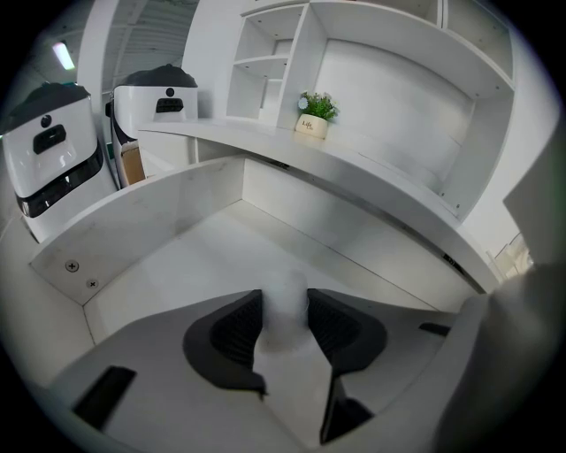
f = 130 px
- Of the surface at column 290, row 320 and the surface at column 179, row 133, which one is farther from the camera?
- Of the pair the surface at column 179, row 133 and the surface at column 290, row 320, the one farther out is the surface at column 179, row 133.
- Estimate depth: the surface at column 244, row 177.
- The estimated depth of the surface at column 244, row 177 from the camera is 8.5 in.
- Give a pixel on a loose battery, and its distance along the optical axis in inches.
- I can't spot any loose battery.
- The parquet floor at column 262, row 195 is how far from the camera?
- I don't see any parquet floor in this image.
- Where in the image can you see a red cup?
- I can't answer that: there isn't a red cup in the photo.
